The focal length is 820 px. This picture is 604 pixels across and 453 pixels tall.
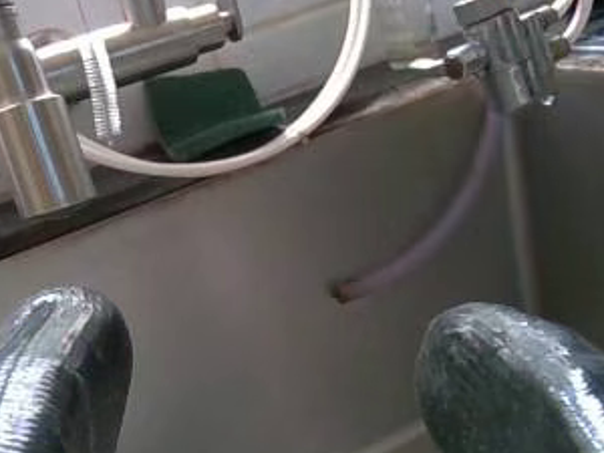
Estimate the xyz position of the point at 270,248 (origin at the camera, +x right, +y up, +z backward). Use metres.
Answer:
(-0.018, -0.013, -0.469)

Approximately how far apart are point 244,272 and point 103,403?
381mm

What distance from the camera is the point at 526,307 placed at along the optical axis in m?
0.56

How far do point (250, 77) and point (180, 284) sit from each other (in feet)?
0.48

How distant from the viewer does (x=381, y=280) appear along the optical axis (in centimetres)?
50.8

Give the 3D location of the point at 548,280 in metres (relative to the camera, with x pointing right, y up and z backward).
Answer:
(0.161, -0.036, -0.538)

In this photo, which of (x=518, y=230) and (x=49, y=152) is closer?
(x=49, y=152)

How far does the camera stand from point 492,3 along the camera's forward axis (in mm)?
352

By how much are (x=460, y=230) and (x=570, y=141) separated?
0.09 meters

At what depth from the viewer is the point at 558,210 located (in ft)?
1.66

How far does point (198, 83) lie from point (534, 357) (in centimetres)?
42.5

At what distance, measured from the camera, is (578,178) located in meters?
0.48

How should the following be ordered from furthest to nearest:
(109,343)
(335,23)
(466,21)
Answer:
(335,23) > (466,21) > (109,343)

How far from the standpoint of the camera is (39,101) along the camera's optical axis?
22.0 cm

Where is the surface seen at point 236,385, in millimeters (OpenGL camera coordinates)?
(-39, -96, -479)

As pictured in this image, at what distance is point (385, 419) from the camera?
1.772 feet

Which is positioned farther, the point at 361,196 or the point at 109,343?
the point at 361,196

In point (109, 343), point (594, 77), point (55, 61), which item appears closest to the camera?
point (109, 343)

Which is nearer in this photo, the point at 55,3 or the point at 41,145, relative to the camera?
the point at 41,145

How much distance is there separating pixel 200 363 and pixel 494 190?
0.22m

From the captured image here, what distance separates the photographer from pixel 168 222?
43.4 centimetres

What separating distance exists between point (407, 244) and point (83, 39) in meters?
0.23

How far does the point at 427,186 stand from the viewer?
50.9 cm
